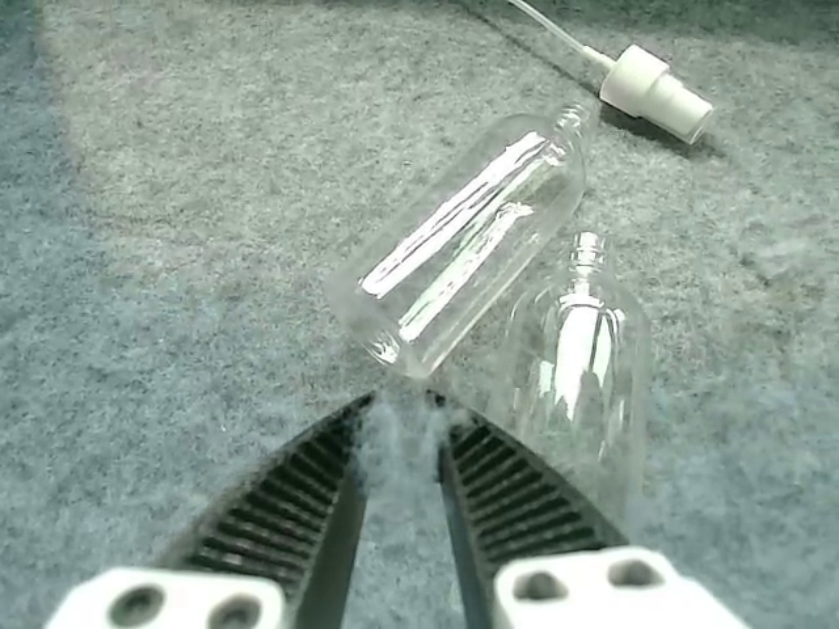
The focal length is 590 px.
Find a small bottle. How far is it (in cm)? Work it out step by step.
Pixel: (572, 387)
Edge pixels: (500, 373), (646, 383)
Size in pixels = √((646 − 500)² + (383 − 373)²) = 146 px
True size ≈ 4.6 cm
Distance from the camera = focal length × true size ÷ size in pixels = 590 × 4.6 ÷ 146 = 18.6 cm
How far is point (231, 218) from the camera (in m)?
0.22
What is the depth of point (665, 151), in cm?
23.4
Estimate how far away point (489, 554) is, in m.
0.09
